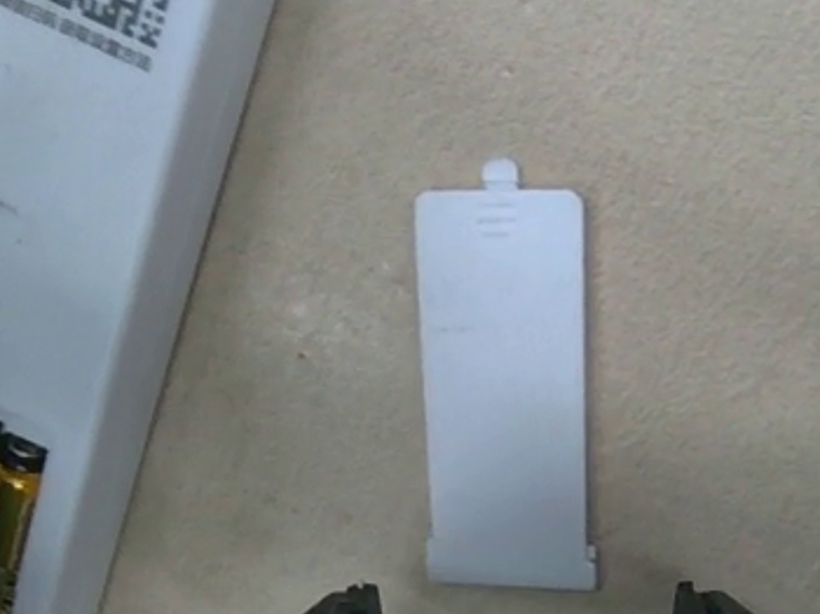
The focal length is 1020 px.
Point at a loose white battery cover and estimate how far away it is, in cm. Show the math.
Position in the image: (509, 390)
Opposite edges: (497, 160), (513, 586)
Apparent span = √((513 - 497)² + (586 - 160)²) = 426 px
Real span ≈ 6.5 cm
Distance = focal length · real span / apparent span = 1020 · 6.5 / 426 = 15.6 cm
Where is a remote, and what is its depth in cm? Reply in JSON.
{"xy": [92, 167], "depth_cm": 12.8}
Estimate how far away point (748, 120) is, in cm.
13.6
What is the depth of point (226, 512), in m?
0.166
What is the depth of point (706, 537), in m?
0.156
